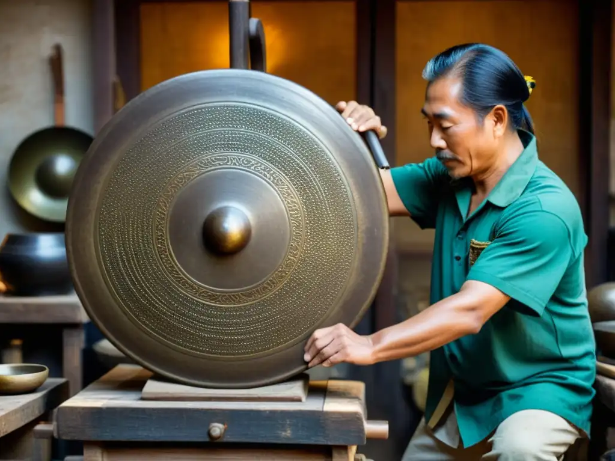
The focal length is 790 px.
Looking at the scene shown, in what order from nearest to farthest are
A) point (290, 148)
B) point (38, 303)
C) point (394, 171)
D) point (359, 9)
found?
point (290, 148) < point (394, 171) < point (38, 303) < point (359, 9)

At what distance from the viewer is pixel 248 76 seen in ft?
6.30

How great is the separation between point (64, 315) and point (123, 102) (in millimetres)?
1090

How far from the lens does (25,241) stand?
9.76 feet

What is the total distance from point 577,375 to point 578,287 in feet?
0.79

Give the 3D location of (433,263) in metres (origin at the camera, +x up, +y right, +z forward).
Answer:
(-0.10, 0.37, 2.34)

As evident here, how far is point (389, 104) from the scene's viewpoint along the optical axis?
3494 mm

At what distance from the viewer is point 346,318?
191cm

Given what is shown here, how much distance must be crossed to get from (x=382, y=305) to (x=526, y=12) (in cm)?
145

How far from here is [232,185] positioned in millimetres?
1888

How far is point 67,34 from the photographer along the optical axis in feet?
11.7

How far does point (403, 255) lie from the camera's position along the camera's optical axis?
3586mm

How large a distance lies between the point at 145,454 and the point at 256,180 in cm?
71

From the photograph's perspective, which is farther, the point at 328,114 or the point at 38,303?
the point at 38,303

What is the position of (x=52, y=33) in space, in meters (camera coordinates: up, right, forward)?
(0.89, -1.15, 3.58)

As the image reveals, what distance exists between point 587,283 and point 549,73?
0.94 meters

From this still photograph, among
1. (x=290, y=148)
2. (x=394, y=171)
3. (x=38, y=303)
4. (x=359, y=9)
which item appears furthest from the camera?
(x=359, y=9)

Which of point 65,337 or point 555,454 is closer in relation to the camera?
point 555,454

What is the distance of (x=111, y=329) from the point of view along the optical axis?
6.33 feet

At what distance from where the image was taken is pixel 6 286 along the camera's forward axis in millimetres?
3078

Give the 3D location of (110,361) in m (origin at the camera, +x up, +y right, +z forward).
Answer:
(-0.50, -0.75, 3.04)

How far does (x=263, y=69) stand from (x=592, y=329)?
48.1 inches

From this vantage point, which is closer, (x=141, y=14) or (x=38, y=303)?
(x=38, y=303)
